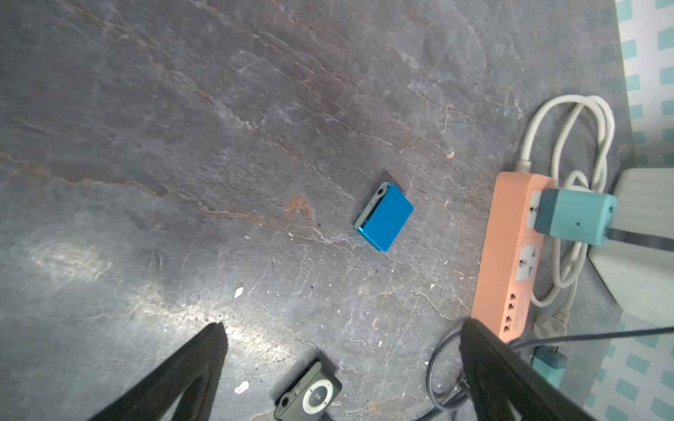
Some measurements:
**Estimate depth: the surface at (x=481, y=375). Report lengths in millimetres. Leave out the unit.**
78

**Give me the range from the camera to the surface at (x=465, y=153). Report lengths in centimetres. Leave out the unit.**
21.0

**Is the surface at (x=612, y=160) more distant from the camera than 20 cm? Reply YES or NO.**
YES

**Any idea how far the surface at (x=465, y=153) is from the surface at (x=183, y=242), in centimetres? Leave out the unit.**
22.0

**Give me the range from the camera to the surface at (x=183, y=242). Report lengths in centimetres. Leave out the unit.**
11.8

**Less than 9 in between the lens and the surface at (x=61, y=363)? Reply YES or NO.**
YES

